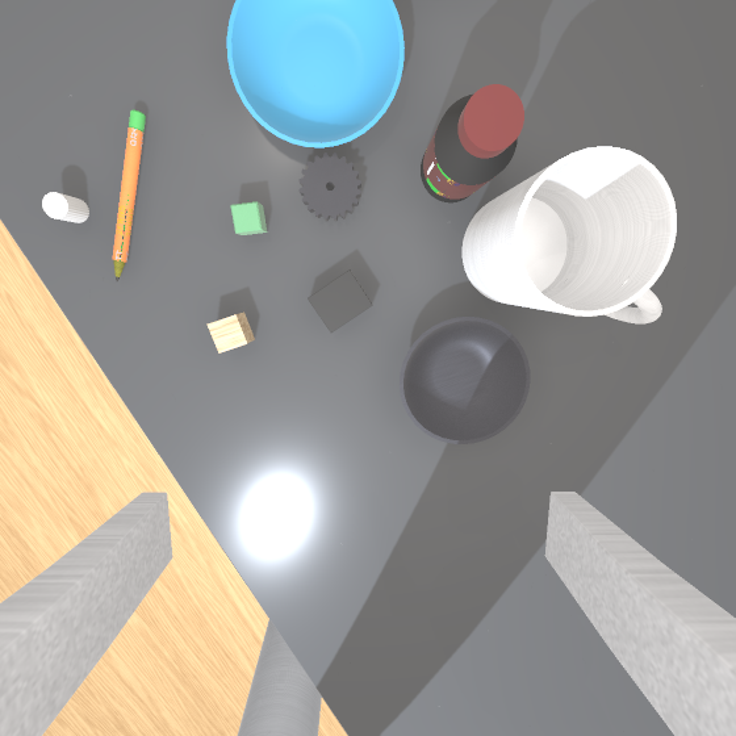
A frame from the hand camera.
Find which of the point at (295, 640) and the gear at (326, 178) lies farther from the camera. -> The point at (295, 640).
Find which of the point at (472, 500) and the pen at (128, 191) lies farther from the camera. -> The point at (472, 500).
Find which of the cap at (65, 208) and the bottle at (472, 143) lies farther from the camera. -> The cap.
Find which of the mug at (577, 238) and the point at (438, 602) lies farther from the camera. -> The point at (438, 602).
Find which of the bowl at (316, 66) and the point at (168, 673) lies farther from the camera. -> The point at (168, 673).
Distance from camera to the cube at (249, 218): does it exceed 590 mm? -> Nope.
